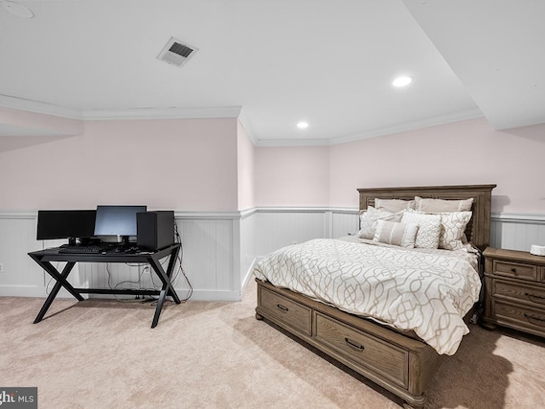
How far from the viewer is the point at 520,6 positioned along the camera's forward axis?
1123mm

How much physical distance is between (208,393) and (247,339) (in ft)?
2.13

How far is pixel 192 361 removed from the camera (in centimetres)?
204

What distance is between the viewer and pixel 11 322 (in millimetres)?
2699

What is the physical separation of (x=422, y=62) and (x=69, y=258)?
367 cm

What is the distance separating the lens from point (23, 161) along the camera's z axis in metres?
3.27

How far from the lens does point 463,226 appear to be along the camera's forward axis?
266 cm

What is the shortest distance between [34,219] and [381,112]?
4588mm

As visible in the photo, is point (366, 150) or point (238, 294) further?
point (366, 150)

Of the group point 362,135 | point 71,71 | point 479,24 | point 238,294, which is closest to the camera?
point 479,24

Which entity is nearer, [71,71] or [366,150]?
[71,71]

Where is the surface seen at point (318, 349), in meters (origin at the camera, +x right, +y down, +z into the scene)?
(0.38, 1.18, 2.08)

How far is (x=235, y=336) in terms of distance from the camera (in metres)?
2.37

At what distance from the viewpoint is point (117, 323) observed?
2661 millimetres

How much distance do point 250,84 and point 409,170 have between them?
2.53 metres

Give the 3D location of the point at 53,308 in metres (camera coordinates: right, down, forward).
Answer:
(-2.54, 1.21, 3.03)

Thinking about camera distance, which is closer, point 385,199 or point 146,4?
point 146,4

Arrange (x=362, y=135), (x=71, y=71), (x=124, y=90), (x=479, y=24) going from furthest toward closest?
(x=362, y=135), (x=124, y=90), (x=71, y=71), (x=479, y=24)

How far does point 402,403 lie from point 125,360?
6.66ft

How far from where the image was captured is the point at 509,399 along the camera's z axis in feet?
5.19

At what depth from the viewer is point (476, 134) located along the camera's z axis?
299cm

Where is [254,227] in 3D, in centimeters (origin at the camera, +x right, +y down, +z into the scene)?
(-31, 40, 447)

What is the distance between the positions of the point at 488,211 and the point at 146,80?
3748 millimetres
